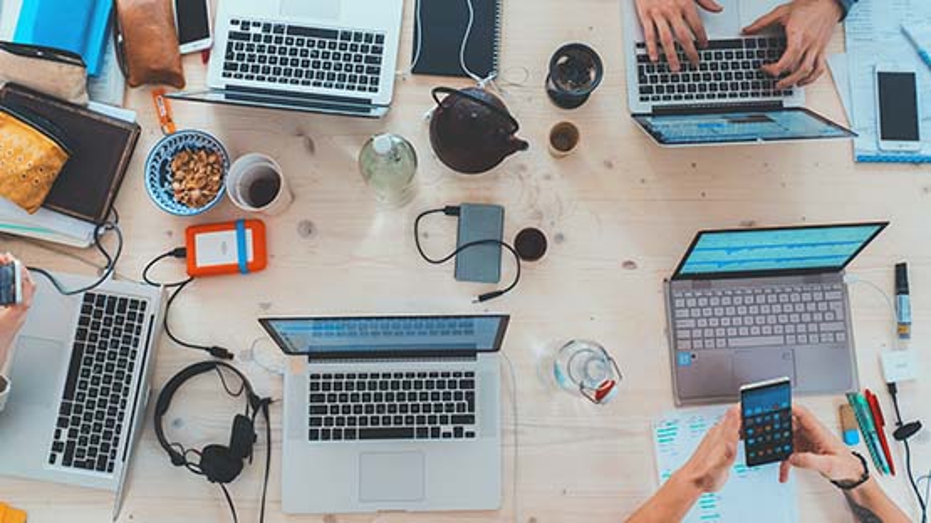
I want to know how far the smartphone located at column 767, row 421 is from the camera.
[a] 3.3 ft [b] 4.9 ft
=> [b]
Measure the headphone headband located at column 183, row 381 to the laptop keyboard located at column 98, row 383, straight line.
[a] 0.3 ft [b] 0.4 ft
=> [b]
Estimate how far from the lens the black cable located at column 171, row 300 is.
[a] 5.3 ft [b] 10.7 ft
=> [a]
